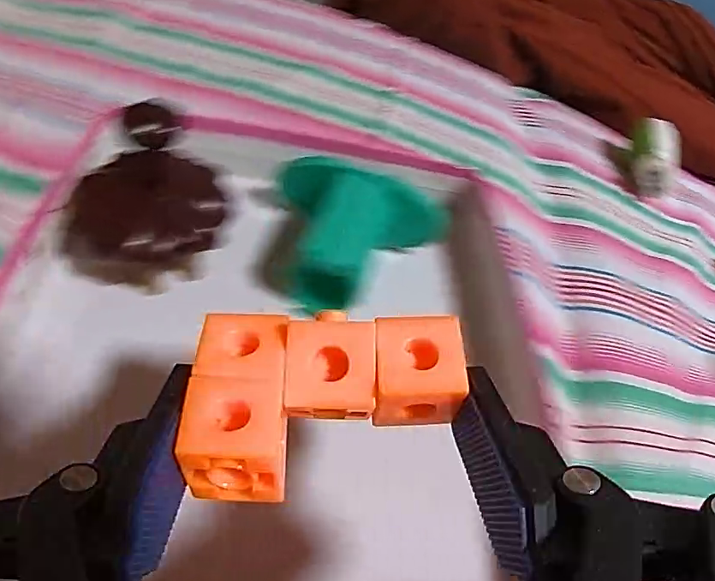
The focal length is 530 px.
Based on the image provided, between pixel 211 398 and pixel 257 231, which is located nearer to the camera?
pixel 211 398

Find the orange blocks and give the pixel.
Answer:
(324, 383)

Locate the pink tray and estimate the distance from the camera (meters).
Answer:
[491,254], 0.229 meters

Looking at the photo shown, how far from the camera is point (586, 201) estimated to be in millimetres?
338

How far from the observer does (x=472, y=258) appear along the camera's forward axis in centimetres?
24.3

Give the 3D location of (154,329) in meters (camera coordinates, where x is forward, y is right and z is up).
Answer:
(0.184, -0.074, -0.015)

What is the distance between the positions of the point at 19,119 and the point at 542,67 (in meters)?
0.436

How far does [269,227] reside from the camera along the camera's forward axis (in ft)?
0.764

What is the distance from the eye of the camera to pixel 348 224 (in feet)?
0.651

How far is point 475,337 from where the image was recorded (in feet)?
0.724

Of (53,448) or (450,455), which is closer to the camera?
(53,448)

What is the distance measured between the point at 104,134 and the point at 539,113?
13.54 inches

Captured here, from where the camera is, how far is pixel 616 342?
25.5 centimetres

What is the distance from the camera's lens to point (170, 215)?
0.177 meters

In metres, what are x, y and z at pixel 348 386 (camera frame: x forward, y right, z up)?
(0.107, -0.002, -0.020)

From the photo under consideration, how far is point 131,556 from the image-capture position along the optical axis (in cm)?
6.4

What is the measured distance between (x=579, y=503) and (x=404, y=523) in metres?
0.104

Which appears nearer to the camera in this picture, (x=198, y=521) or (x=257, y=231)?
(x=198, y=521)

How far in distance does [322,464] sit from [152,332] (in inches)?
3.05
